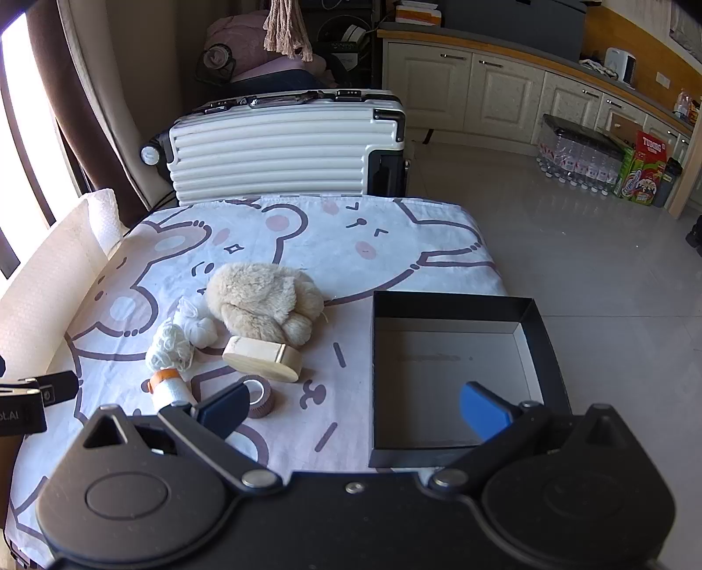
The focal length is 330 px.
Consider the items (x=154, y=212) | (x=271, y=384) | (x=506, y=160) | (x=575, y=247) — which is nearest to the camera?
(x=271, y=384)

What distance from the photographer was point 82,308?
0.448 metres

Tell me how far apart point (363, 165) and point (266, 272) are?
1.060 ft

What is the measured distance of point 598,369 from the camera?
1.811 feet

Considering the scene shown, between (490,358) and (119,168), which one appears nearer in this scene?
(490,358)

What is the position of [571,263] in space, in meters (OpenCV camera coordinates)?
(0.606, -0.118, 0.781)

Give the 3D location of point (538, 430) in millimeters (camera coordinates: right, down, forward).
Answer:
(46, 32, 71)

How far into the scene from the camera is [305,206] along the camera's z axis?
0.591 metres

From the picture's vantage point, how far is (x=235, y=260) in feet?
1.639

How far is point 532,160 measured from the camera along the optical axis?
1.272 m

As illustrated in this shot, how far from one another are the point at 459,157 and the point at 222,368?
4.082 feet

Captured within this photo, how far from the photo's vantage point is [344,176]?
1.956 feet

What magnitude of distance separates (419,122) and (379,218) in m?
0.959

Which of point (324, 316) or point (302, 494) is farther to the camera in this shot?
point (324, 316)

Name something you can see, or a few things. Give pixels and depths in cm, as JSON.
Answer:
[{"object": "cream plush toy", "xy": [263, 305], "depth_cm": 36.1}, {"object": "tape roll", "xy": [261, 395], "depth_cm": 34.3}, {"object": "orange cap", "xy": [163, 376], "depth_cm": 31.3}, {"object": "empty black box", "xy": [448, 377], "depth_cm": 36.2}, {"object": "white ribbed suitcase", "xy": [281, 145], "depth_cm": 54.3}, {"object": "oval wooden block", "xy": [263, 360], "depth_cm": 33.1}]

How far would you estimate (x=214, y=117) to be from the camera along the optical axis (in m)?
0.513

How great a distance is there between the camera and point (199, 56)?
566mm

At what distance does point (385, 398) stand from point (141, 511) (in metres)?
0.320
